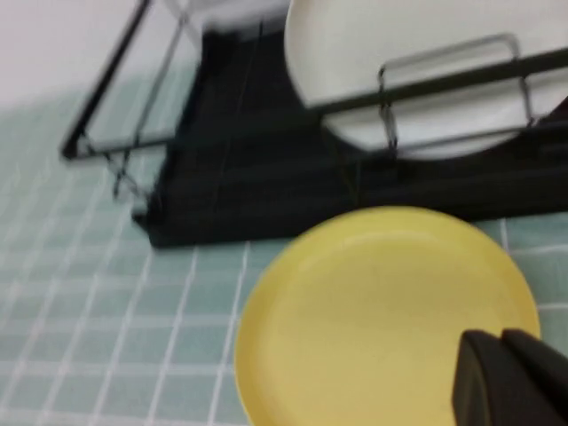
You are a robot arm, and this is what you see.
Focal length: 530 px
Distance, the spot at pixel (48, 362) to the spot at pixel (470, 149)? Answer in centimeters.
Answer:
39.7 centimeters
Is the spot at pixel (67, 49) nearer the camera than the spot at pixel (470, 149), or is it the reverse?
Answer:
the spot at pixel (470, 149)
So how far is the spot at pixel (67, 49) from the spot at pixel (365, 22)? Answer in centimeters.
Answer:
48.1 centimeters
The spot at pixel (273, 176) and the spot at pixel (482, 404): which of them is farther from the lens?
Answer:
the spot at pixel (273, 176)
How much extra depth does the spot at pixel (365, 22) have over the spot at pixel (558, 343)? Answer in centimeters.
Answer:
6.7 centimeters
